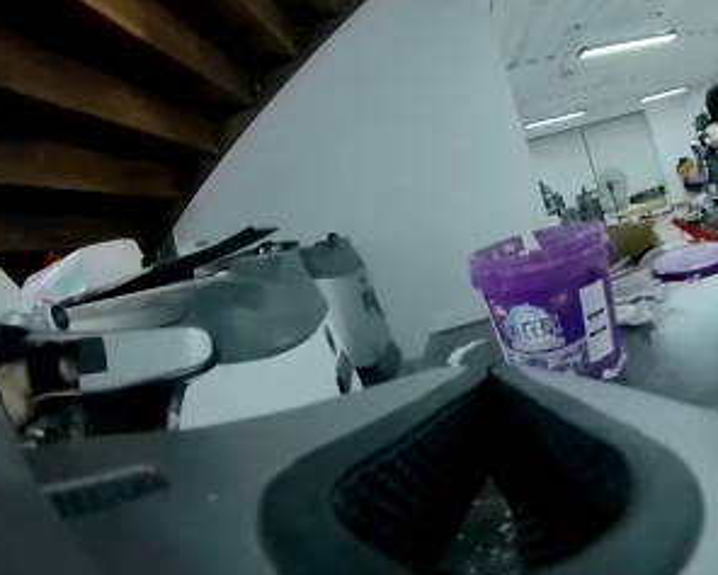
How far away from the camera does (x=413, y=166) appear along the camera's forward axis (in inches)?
60.65

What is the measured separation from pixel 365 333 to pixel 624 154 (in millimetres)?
4124

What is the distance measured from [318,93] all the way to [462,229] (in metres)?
0.891

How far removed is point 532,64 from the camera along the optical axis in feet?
9.799

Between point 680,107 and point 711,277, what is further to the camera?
point 680,107

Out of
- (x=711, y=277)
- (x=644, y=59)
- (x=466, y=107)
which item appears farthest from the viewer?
(x=644, y=59)

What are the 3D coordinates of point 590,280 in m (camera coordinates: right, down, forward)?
(0.225, 0.003, 0.318)

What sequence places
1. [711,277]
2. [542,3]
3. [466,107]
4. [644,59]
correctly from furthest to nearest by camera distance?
[644,59] > [542,3] > [466,107] > [711,277]

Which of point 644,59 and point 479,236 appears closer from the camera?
point 479,236

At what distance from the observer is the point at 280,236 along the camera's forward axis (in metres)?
1.699

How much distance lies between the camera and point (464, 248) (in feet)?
5.206

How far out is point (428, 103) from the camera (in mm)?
1473

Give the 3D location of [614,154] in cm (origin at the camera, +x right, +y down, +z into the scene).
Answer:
(299.3, -149.8, 341.7)

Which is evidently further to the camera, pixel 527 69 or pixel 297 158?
pixel 527 69

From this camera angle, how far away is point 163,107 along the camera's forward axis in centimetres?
129.9

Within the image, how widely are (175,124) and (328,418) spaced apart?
1.601m

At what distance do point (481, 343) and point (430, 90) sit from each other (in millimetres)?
1300

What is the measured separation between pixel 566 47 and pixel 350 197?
3091 millimetres

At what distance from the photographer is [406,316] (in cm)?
167.7

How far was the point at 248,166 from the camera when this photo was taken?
166.2 centimetres

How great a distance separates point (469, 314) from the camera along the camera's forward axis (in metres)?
1.640

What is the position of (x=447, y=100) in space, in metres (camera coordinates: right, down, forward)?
(0.361, -0.825, 1.458)

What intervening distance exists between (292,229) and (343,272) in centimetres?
56.9
